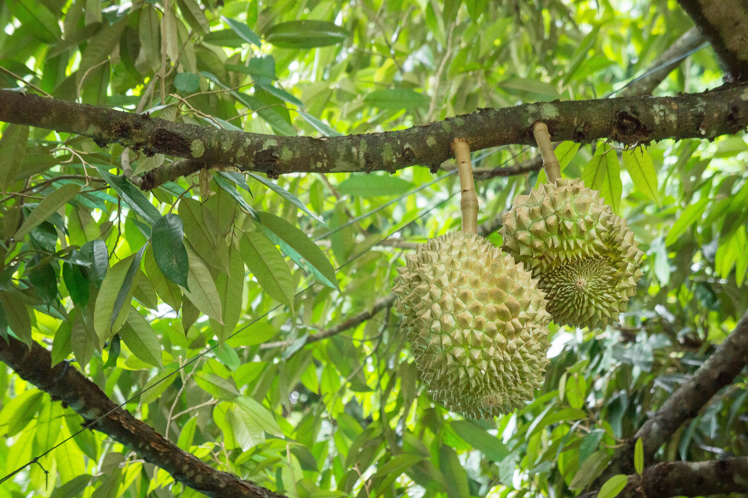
### Quick check: how far is the durian stem located at x=466, y=186 from the spiky durian husk located at x=473, y=325? Roughly is fine.
18 cm.

### Checking: how far is the spiky durian husk located at x=473, y=325 from my camera right now? Roughly is fine.
89 cm.

### What's the distance from my viewpoint to the green leaf located at x=230, y=295? Roughly is fine.
98 cm.

### Is point x=505, y=342 at a shallower depth than point x=53, y=73?
Yes.

### How far into the scene is the durian stem located at x=466, y=186, counting from the camera? Roughly is fine.
92 cm.

### Point x=601, y=263 is how far from the camera? Roughly is fine.
95 cm.

### Tell me the distance from the viewpoint to point x=170, y=232. Roughly is fine.
86 cm.

